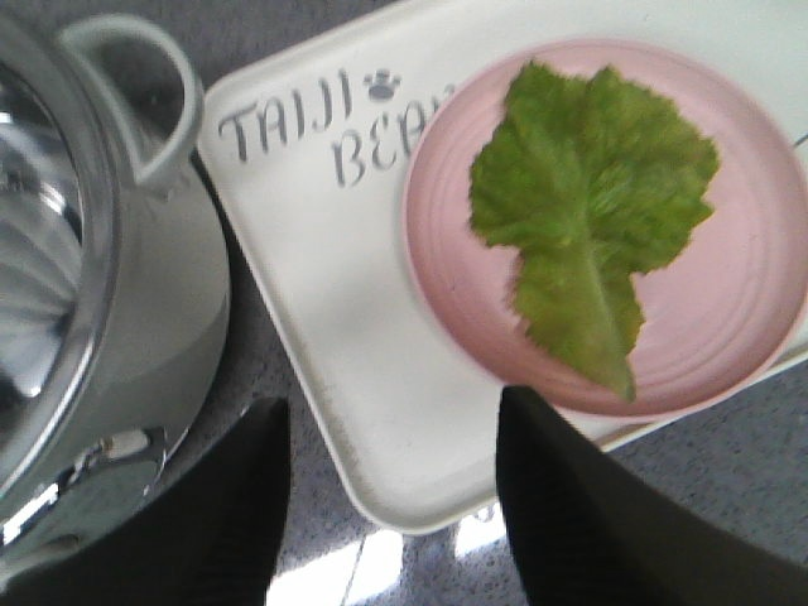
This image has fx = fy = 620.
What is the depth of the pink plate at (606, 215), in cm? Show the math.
True span ≈ 20.4 cm
Edges: (606, 41), (606, 414)
Span in the image = 414 − 41 = 373 px
Depth = focal length × true span ÷ span in the image = 620 × 20.4 ÷ 373 = 33.9 cm
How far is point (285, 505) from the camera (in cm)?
11.4
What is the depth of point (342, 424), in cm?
31.2
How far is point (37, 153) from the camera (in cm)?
29.4
